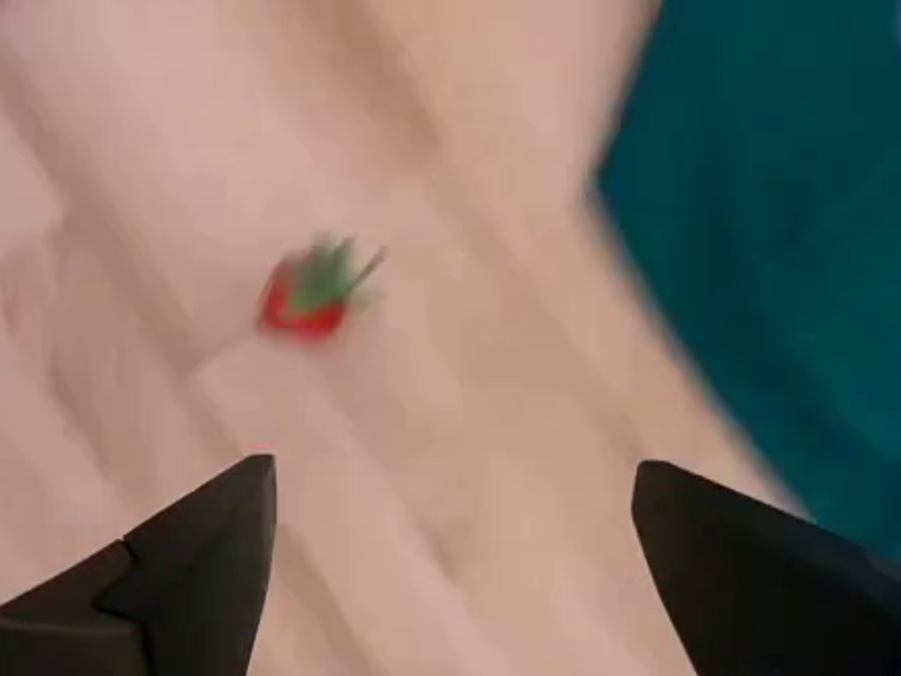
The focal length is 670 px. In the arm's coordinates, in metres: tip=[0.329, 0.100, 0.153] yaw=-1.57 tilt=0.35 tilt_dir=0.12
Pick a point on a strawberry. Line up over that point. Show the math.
Strawberry: pixel (312, 285)
Going straight down, the gripper lands at: (430, 417)
Offset right in the image ≈ -0.046 m
Offset up in the image ≈ 0.052 m
Image right, in the arm's axes = (cos(yaw), sin(yaw)) = (cos(-1.57), sin(-1.57)) = (0.001, -1.000)
Image up, in the arm's axes = (-sin(yaw), cos(yaw)) = (1.000, 0.001)
Move = offset right * image right + offset up * image up = -0.046 * (0.001, -1.000) + 0.052 * (1.000, 0.001) = (0.052, 0.046) m
Goal = tip + move = (0.329, 0.100) + (0.052, 0.046) = (0.381, 0.146) m
Length of the move = sqrt(0.052^2 + 0.046^2) = 0.069 m
Lined up already (within 0.02 m)? 0.069 >= 0.02, so no
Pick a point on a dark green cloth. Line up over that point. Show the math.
Dark green cloth: pixel (822, 183)
Going straight down, the gripper lands at: (430, 417)
Offset right in the image ≈ 0.151 m
Offset up in the image ≈ 0.093 m
Image right, in the arm's axes = (cos(yaw), sin(yaw)) = (cos(-1.57), sin(-1.57)) = (0.001, -1.000)
Image up, in the arm's axes = (-sin(yaw), cos(yaw)) = (1.000, 0.001)
Move = offset right * image right + offset up * image up = 0.151 * (0.001, -1.000) + 0.093 * (1.000, 0.001) = (0.093, -0.151) m
Goal = tip + move = (0.329, 0.100) + (0.093, -0.151) = (0.422, -0.051) m
Length of the move = sqrt(0.093^2 + (-0.151)^2) = 0.177 m
Lined up already (within 0.02 m)? 0.177 >= 0.02, so no
